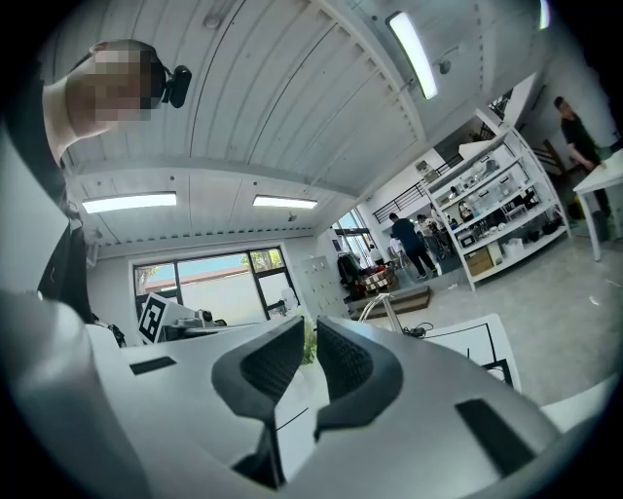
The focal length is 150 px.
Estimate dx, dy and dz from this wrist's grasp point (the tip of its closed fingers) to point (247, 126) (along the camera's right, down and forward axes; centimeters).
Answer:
(-70.7, -135.7, 115.6)

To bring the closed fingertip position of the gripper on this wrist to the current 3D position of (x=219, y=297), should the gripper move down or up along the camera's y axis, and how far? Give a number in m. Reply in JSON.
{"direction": "down", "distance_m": 1.062}

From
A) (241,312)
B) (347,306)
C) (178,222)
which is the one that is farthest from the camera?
(347,306)

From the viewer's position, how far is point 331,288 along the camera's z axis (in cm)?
376.0

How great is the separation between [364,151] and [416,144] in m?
1.217

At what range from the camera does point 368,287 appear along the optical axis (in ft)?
13.224

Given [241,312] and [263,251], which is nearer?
[241,312]

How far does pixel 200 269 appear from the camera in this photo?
2.753 metres

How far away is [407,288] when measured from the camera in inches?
113.36

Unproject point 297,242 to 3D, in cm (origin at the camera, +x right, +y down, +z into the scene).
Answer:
(-48.2, -12.2, 439.4)

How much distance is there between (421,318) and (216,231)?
4177 mm

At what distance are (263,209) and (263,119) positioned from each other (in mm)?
1757

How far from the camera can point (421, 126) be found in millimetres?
1687

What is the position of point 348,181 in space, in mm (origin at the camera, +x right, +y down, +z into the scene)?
(756, -1410, 3032)

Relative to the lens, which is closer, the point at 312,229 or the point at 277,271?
the point at 277,271

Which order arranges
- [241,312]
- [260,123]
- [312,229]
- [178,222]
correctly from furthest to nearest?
[312,229], [241,312], [178,222], [260,123]

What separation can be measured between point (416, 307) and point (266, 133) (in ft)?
11.479

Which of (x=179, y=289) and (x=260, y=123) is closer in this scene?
(x=260, y=123)

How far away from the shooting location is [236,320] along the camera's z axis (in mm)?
2776

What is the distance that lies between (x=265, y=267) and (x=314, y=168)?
2.674 meters

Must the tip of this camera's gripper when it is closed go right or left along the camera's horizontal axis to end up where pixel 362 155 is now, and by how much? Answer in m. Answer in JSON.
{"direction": "right", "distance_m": 0.900}

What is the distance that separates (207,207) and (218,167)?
93.6 cm

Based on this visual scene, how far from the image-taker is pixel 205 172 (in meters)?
1.366

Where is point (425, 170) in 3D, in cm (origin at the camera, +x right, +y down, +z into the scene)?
(202.4, -137.2, 210.1)

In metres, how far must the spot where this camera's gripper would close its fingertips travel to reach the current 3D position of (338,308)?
3.877

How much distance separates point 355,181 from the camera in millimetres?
3129

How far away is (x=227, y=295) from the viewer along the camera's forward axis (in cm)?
290.6
